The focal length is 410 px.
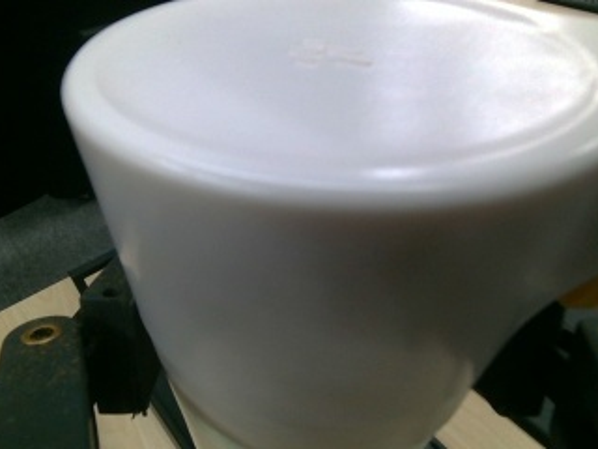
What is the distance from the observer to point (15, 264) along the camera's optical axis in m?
1.17

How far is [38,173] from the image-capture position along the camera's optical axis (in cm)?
122.3

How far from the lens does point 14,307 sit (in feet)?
1.53

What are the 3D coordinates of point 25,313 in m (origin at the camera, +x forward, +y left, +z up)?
(0.465, 0.333, -0.108)

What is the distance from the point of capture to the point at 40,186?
125.6 centimetres

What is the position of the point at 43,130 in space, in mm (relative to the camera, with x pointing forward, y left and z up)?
(1154, 766, 284)

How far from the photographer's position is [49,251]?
1.22 meters

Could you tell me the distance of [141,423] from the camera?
388 millimetres

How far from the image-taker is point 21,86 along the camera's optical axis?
1.05 m

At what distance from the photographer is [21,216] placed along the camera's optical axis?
4.323 ft

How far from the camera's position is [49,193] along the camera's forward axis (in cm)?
129.3
